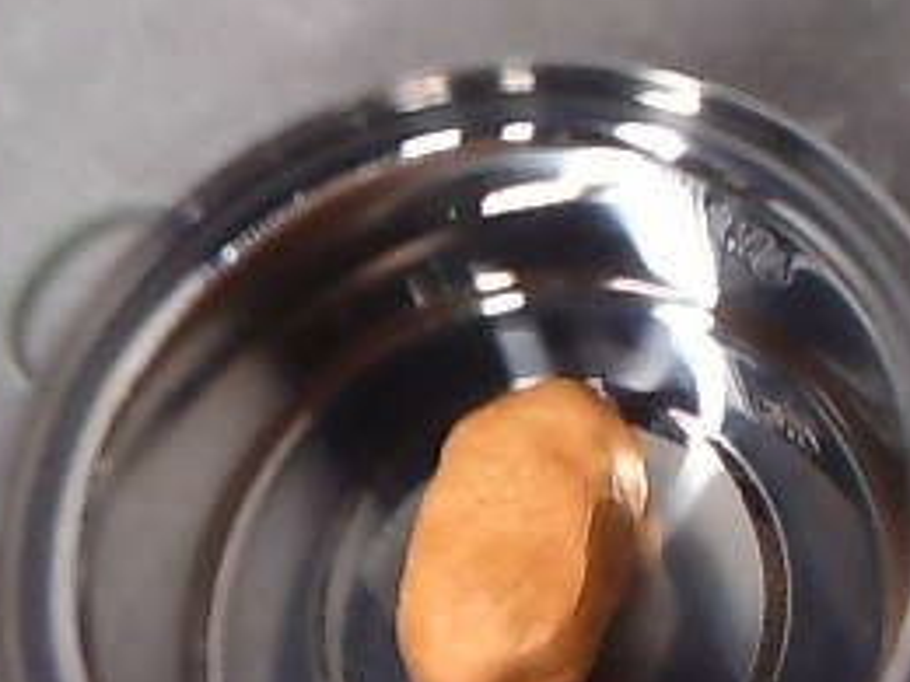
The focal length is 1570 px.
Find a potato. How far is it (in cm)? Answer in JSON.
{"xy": [526, 526], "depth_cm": 38.8}
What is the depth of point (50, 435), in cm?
38.6
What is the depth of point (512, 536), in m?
0.39
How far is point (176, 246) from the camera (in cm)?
40.6
